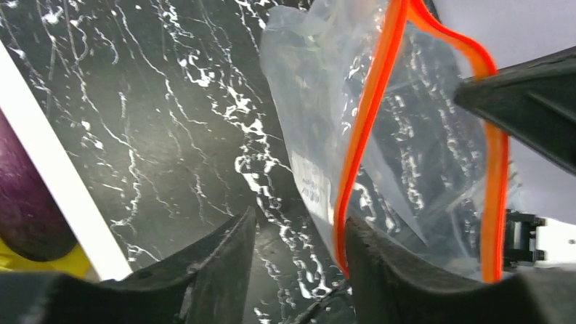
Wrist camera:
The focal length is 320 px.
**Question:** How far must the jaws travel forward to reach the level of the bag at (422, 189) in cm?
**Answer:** 25.4

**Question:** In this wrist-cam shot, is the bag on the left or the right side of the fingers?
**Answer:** right

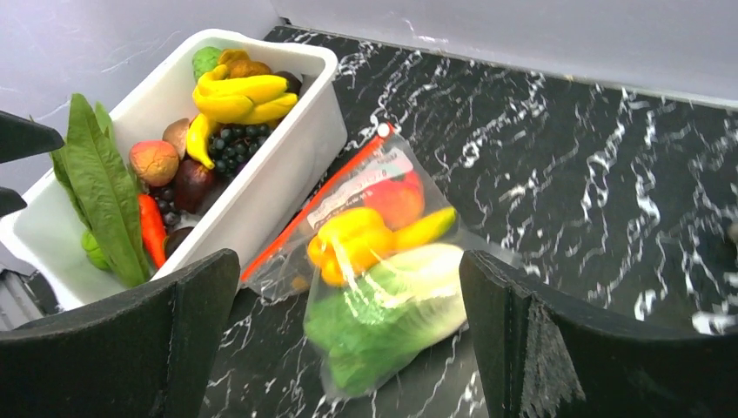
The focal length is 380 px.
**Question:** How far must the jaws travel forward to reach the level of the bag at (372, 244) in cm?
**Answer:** 12.9

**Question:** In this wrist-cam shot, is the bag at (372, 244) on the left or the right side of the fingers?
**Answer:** right

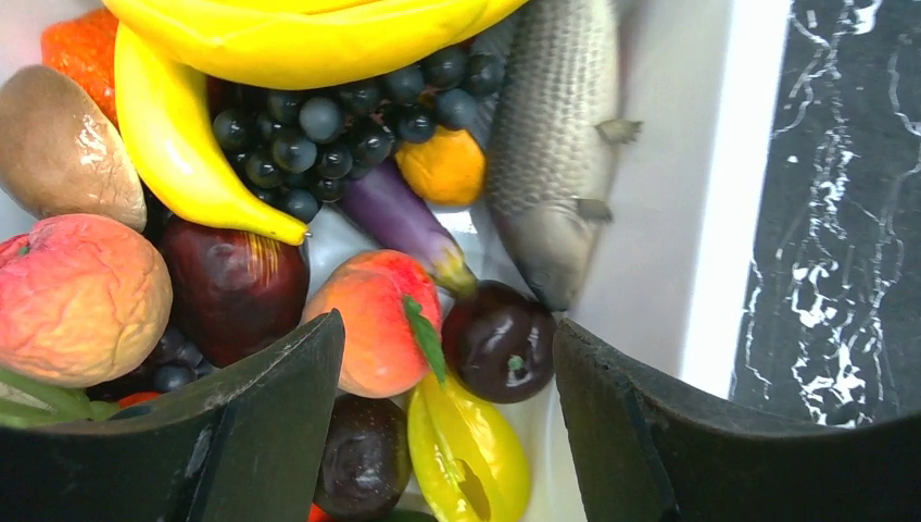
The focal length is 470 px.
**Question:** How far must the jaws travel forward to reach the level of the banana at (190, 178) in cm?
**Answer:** 6.6

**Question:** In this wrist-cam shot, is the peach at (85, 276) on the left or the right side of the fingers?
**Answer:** left

